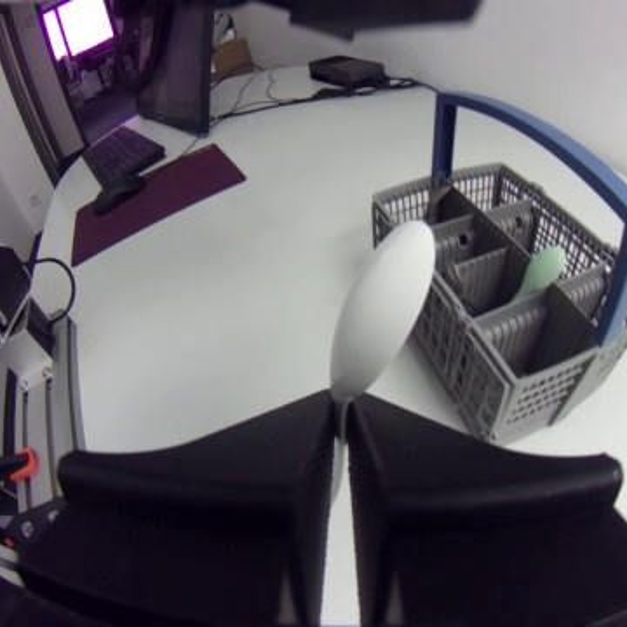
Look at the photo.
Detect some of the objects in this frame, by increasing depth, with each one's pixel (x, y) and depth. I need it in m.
- black computer mouse: [131, 185], 0.689 m
- dark red mouse pad: [182, 183], 0.694 m
- black keyboard: [124, 152], 0.849 m
- black monitor: [175, 91], 0.896 m
- brown cardboard box: [232, 58], 1.854 m

